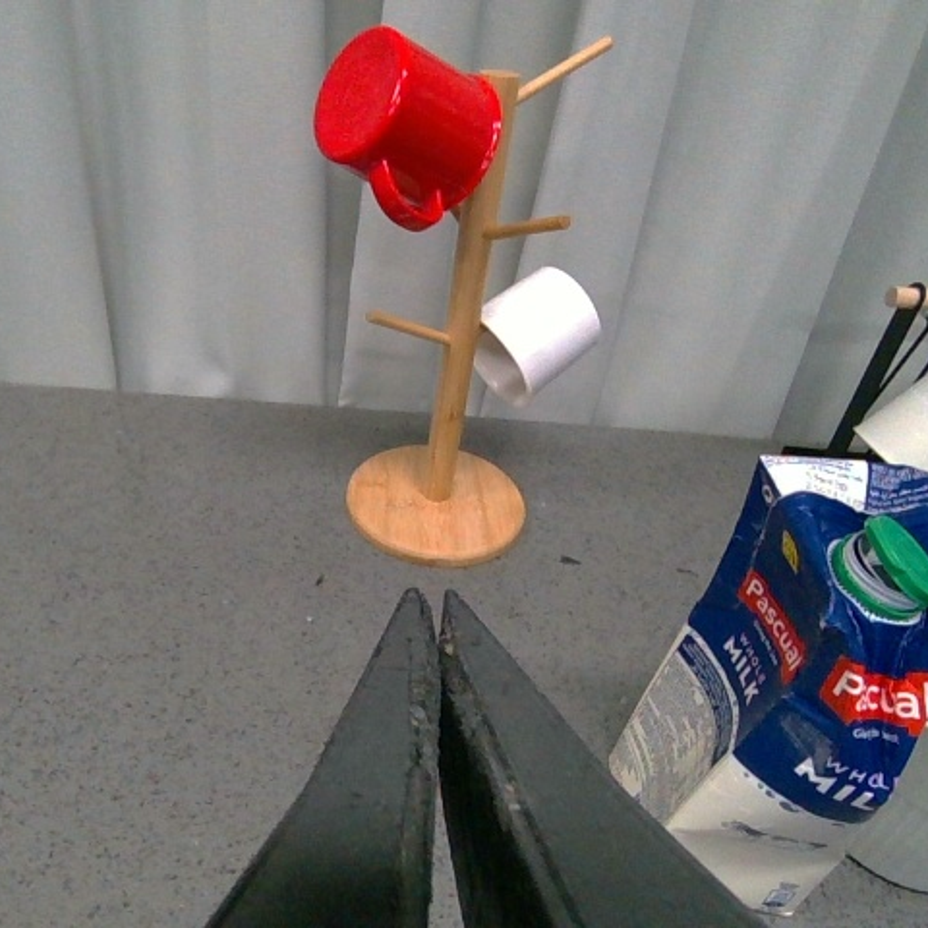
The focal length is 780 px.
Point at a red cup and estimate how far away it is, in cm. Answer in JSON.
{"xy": [408, 120], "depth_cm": 36.3}
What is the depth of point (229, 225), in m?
0.59
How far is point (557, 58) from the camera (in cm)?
53.6
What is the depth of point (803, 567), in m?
0.25
